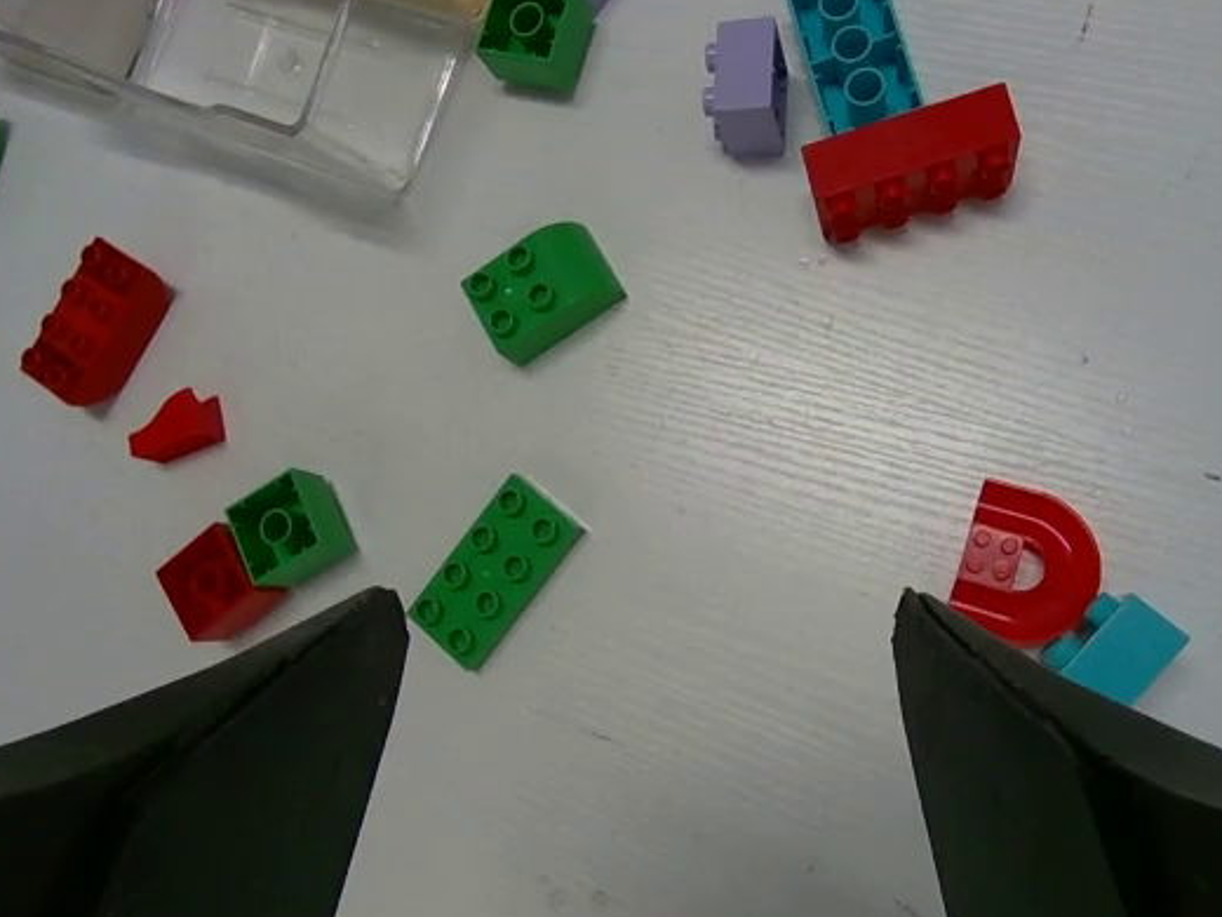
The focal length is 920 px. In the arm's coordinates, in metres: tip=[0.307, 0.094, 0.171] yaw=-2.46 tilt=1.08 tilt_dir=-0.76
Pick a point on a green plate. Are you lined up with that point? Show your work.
Green plate: at (497, 570)
Going straight down, the gripper lands at: (786, 644)
Error right in the picture ~ -0.099 m
Error up in the picture ~ 0.026 m
Picture right, in the arm's axes = (cos(yaw), sin(yaw)) = (cos(-2.46), sin(-2.46)) = (-0.777, -0.630)
Picture up, in the arm's axes = (-sin(yaw), cos(yaw)) = (0.630, -0.777)
Move = error right * picture right + error up * picture up = -0.099 * (-0.777, -0.630) + 0.026 * (0.630, -0.777) = (0.093, 0.042) m
Goal = tip + move = (0.307, 0.094) + (0.093, 0.042) = (0.400, 0.136) m
Distance to move = sqrt(0.093**2 + 0.042**2) = 0.102 m
Lined up (within 0.02 m)? 0.102 >= 0.02, so no
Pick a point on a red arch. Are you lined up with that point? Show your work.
Red arch: at (1028, 565)
Going straight down, the gripper lands at: (786, 644)
Error right in the picture ~ 0.076 m
Error up in the picture ~ 0.024 m
Picture right, in the arm's axes = (cos(yaw), sin(yaw)) = (cos(-2.46), sin(-2.46)) = (-0.777, -0.630)
Picture up, in the arm's axes = (-sin(yaw), cos(yaw)) = (0.630, -0.777)
Move = error right * picture right + error up * picture up = 0.076 * (-0.777, -0.630) + 0.024 * (0.630, -0.777) = (-0.044, -0.067) m
Goal = tip + move = (0.307, 0.094) + (-0.044, -0.067) = (0.263, 0.027) m
Distance to move = sqrt((-0.044)**2 + (-0.067)**2) = 0.080 m
Lined up (within 0.02 m)? 0.080 >= 0.02, so no
